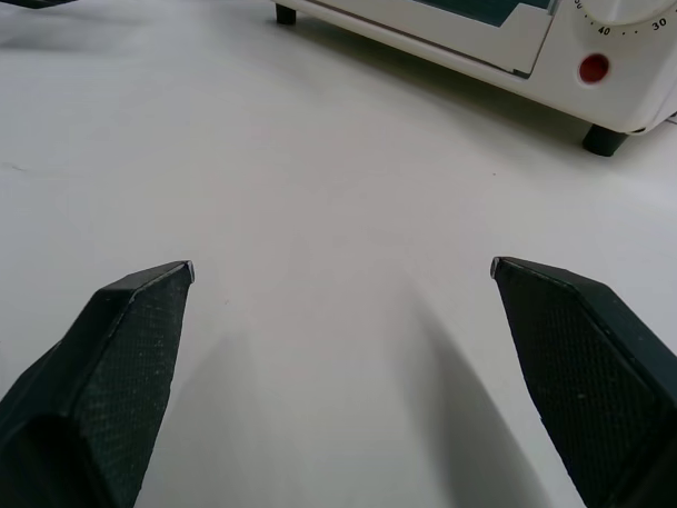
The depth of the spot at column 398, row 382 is 4 in.
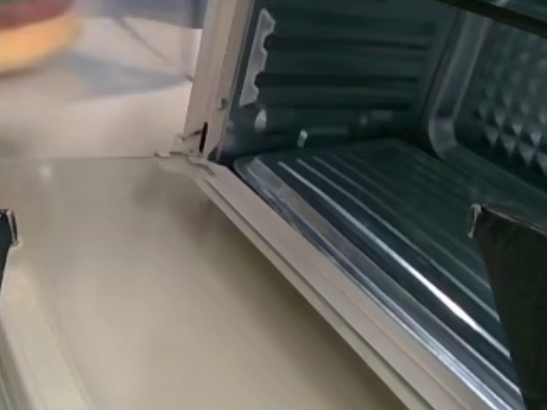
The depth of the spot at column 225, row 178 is 15 in.
